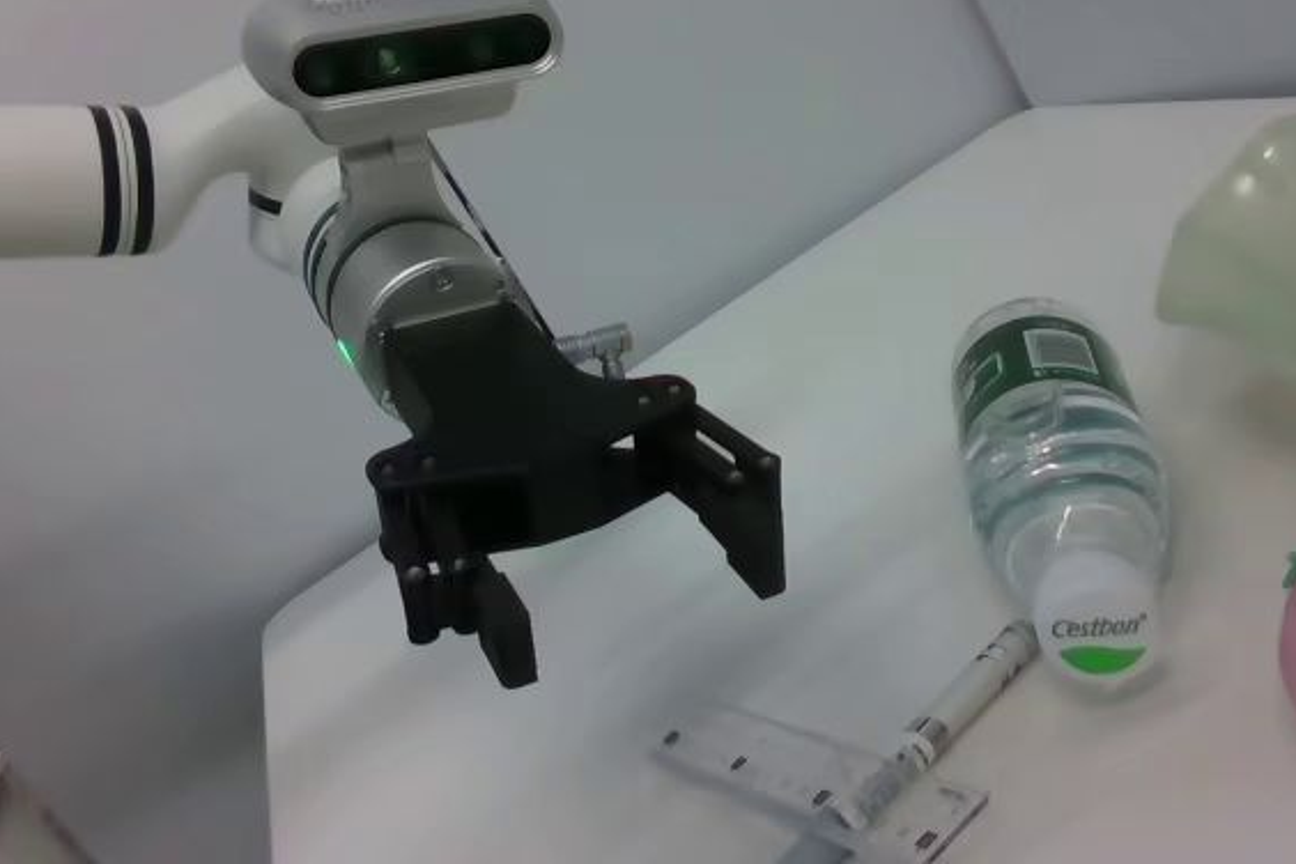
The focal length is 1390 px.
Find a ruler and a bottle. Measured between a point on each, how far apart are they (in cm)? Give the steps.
Ruler: pixel (807, 782), depth ~ 40.7 cm
Bottle: pixel (1060, 463), depth ~ 41.1 cm
Gap in the image plane ~ 11.9 cm
Depth gap = 41.1 - 40.7 = 0.4 cm
Distance = sqrt(gap in the image plane**2 + depth gap**2) = sqrt(11.9**2 + 0.4**2) = 11.9 cm
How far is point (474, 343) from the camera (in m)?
0.425
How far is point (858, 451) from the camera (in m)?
0.602
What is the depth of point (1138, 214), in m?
0.674
